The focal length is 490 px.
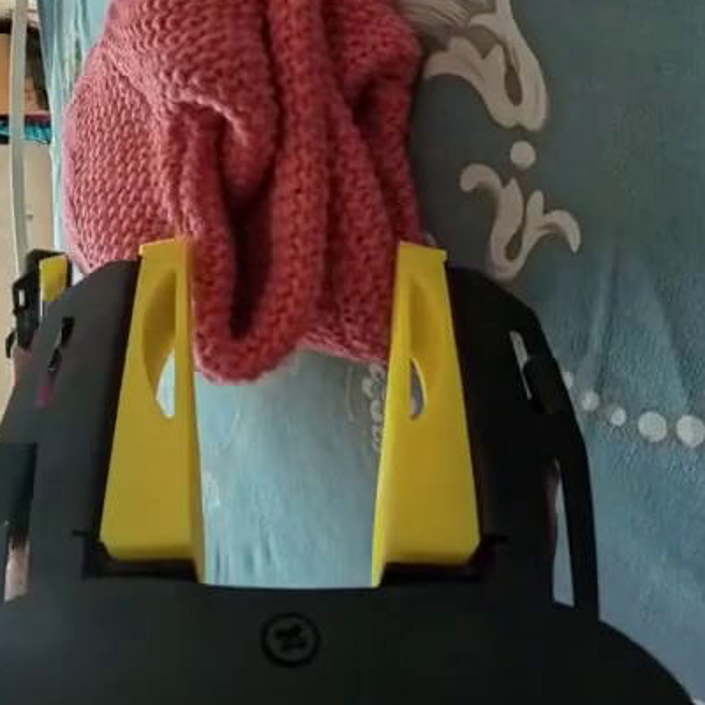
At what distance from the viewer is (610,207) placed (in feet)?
0.49

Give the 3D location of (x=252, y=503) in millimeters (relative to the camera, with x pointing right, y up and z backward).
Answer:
(-82, -130, -411)

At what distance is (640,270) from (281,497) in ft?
0.97

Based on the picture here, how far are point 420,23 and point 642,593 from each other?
24.7cm

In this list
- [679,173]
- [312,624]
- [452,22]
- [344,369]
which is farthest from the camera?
[344,369]

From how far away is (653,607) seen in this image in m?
0.16

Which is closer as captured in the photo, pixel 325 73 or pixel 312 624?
pixel 312 624

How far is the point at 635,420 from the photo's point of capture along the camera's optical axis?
0.16m

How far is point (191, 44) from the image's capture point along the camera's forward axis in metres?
0.15

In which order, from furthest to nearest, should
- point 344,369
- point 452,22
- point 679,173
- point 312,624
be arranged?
point 344,369
point 452,22
point 679,173
point 312,624

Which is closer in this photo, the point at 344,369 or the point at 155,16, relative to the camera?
the point at 155,16

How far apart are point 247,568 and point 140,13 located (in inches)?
17.83

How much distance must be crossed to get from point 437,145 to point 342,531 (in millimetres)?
235

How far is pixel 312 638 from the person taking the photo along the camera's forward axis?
5.2cm

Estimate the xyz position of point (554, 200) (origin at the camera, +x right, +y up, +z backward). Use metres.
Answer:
(0.073, 0.052, -0.163)

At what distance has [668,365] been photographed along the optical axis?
0.15m

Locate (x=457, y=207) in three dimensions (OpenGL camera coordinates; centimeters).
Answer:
(4.5, 5.9, -19.7)

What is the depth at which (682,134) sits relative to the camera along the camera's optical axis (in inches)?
4.85

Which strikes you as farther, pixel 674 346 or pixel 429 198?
pixel 429 198

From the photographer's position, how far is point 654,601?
0.521ft

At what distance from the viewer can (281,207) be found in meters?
0.17

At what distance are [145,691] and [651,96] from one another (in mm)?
182

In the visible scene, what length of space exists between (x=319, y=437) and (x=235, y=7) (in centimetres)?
24.2
